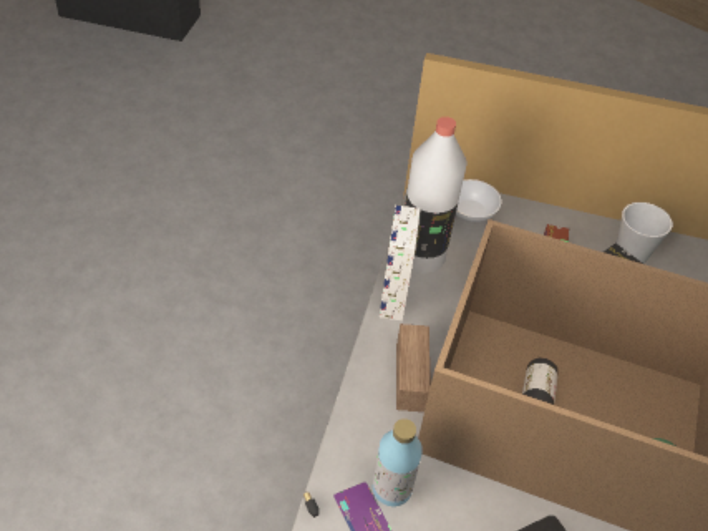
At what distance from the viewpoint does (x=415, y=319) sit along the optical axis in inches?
57.09

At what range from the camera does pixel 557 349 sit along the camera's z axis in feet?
4.68

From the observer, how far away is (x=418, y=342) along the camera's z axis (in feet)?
4.41

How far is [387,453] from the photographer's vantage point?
113.8 centimetres

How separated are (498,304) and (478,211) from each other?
0.26 metres

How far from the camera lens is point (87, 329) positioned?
2320 millimetres

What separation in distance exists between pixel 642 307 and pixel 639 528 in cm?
32.4

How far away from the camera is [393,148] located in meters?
2.90

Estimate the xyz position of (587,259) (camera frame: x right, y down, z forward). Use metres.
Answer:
(0.350, -0.009, 1.287)

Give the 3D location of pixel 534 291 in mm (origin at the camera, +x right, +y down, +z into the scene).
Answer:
(290, 41, 1375)

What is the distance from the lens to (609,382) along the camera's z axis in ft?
4.56

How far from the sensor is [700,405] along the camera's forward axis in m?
1.36

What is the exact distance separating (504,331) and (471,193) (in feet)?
1.06
